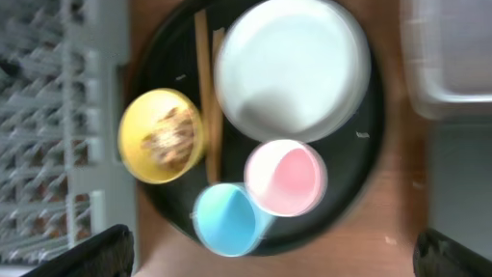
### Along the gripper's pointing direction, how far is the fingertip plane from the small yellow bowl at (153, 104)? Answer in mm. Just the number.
332

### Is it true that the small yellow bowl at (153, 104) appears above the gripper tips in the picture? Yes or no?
Yes.

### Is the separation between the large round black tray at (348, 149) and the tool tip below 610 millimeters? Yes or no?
Yes.

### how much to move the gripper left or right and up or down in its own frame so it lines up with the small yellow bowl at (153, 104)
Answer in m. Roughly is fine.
left 0.17, down 0.08

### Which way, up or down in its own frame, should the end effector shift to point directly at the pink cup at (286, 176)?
down

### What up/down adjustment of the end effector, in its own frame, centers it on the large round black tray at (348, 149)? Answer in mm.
down 109

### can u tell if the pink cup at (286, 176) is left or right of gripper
right

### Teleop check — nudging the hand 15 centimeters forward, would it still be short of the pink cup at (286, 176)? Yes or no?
Yes.

